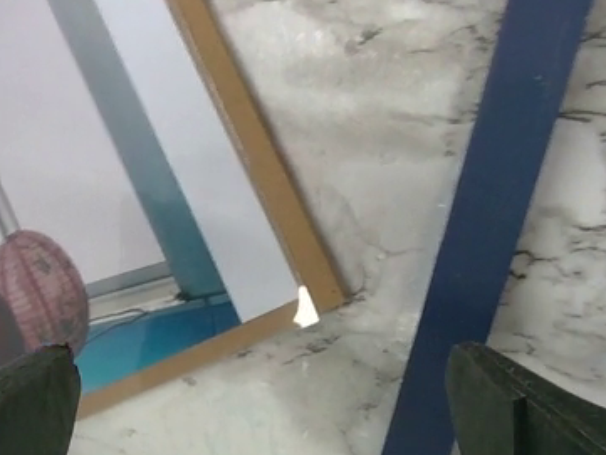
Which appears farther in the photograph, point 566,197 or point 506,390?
point 566,197

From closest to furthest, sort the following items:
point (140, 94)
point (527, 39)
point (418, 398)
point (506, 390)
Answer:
point (506, 390), point (527, 39), point (418, 398), point (140, 94)

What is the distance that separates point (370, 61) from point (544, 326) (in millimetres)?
97

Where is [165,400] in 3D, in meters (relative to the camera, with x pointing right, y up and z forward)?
(-0.056, -0.070, 0.260)

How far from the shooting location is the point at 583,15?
6.89 inches

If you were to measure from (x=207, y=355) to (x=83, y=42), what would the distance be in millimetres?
126

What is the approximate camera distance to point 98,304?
10.34 inches

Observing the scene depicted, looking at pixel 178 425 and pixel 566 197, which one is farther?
pixel 178 425

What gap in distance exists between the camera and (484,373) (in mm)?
125

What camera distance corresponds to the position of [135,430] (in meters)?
0.27

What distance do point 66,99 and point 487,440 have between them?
0.20 m

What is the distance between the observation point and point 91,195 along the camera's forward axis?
0.843 ft

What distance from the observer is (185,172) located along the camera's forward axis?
0.24 m

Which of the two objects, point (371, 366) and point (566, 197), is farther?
point (371, 366)

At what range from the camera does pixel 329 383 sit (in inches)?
9.04

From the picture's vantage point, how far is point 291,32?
0.718 ft

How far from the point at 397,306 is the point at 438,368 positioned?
0.083 ft

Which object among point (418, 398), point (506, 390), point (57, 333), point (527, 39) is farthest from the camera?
point (57, 333)

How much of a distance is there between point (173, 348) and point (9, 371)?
12.9 cm

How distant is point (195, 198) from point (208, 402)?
79 millimetres

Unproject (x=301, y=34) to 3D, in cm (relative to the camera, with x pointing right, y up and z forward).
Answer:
(-0.1, 6.2, 21.8)

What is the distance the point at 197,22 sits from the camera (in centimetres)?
23.0

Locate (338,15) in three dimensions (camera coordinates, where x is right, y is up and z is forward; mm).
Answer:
(11, 66, 212)
